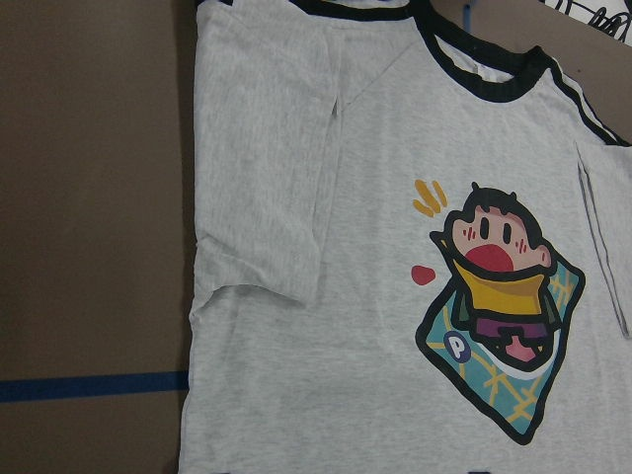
the surface at (352, 174) / the surface at (29, 246) distance (m)	0.213
measured distance the surface at (270, 248) to the surface at (148, 389) (m)	0.107
the surface at (35, 83) range from camera (m)	0.256
